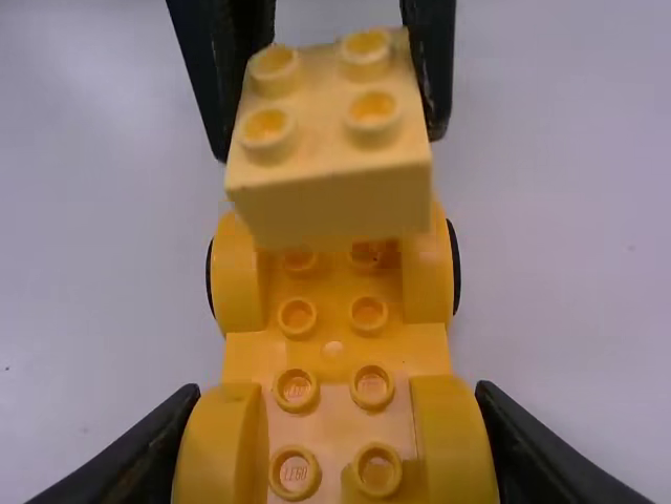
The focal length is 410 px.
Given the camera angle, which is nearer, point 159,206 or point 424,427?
point 424,427

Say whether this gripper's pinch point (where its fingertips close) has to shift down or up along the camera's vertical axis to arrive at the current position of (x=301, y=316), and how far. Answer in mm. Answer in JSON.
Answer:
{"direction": "up", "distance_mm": 21}

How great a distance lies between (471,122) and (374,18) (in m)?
0.086

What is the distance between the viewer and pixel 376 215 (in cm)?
7.1

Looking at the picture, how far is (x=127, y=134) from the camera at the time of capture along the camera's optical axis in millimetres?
169

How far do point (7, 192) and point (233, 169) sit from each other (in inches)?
5.55

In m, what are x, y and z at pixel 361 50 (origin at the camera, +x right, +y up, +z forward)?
(0.004, 0.037, 0.073)

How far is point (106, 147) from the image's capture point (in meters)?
0.165

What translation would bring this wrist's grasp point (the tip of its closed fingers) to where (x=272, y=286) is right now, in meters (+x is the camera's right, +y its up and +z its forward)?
(-0.016, 0.028, 0.004)

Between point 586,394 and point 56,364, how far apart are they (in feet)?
0.478

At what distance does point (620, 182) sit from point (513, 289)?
0.060 meters

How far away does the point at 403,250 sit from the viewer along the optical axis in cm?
9.1

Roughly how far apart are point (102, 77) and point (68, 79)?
1.7 cm

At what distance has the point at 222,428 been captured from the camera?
0.073m

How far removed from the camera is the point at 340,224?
0.073 metres

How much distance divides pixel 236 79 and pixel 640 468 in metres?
0.122

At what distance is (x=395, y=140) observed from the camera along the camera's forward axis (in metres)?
0.064

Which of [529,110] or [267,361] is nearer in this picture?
[267,361]

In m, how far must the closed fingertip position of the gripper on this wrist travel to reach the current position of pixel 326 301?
0.025

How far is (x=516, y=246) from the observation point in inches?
5.06

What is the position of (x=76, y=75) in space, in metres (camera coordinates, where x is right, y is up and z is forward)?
(-0.125, 0.087, 0.195)

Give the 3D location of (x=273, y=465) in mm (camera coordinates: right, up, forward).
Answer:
(-12, -39, 76)

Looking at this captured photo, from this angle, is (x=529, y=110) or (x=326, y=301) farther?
(x=529, y=110)

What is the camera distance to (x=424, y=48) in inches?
2.65

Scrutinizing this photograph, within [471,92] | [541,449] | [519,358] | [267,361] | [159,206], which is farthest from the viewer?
[471,92]

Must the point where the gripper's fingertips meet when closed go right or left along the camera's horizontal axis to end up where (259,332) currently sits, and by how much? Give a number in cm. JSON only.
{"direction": "left", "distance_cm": 1.8}

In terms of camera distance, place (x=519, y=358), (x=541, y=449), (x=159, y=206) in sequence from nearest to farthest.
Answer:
(x=541, y=449)
(x=519, y=358)
(x=159, y=206)
